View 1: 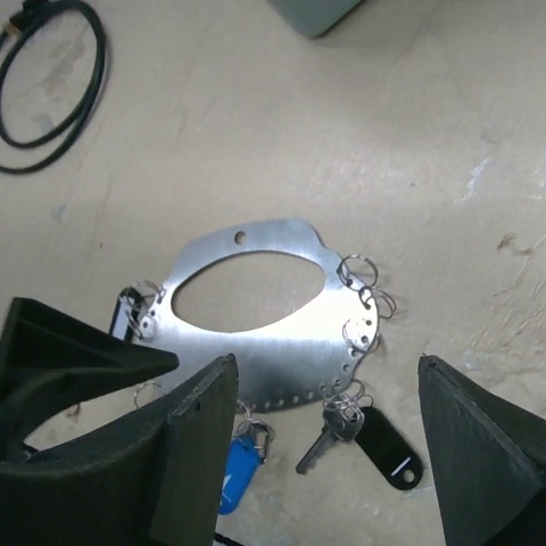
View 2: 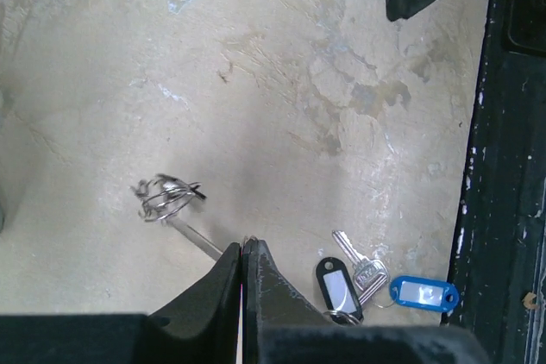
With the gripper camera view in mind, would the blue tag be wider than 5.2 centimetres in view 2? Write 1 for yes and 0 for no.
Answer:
0
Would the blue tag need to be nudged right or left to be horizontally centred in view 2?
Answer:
left
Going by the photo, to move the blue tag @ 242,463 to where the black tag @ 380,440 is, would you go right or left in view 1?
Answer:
right
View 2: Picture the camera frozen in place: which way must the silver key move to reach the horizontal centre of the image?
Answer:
left
